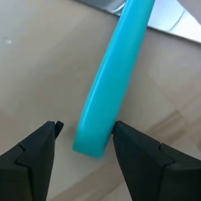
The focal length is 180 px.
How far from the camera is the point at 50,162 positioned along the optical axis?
0.09 metres

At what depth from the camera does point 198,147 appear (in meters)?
0.12

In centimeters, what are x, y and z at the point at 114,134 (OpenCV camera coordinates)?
(0.7, 2.0, 10.6)

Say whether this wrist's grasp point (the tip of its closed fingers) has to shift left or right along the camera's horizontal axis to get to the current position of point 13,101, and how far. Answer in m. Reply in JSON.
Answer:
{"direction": "left", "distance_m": 0.048}

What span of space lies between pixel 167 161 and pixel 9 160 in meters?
0.05

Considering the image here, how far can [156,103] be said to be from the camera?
114 millimetres

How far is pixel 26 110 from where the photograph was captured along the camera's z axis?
0.361ft

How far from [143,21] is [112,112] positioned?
0.164 feet

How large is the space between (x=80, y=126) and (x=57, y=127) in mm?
17

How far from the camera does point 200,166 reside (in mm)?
65

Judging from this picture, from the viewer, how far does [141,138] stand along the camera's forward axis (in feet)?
0.28

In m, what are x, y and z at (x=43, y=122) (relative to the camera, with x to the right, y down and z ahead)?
(-0.036, 0.014, 0.112)

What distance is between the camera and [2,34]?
0.327ft

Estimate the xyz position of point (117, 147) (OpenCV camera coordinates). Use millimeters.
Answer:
(9, 25, 101)

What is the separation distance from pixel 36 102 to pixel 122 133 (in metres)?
0.06

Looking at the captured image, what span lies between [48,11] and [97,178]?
0.11 m

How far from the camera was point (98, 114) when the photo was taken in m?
0.10

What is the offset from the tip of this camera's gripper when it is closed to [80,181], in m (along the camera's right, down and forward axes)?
(-0.006, 0.036, 0.013)

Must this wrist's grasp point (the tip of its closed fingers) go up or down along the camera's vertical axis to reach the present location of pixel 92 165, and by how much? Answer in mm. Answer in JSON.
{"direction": "down", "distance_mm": 24}

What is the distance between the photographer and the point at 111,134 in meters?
0.12

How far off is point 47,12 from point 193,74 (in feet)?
0.30

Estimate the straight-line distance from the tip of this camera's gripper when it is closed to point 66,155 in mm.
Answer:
25
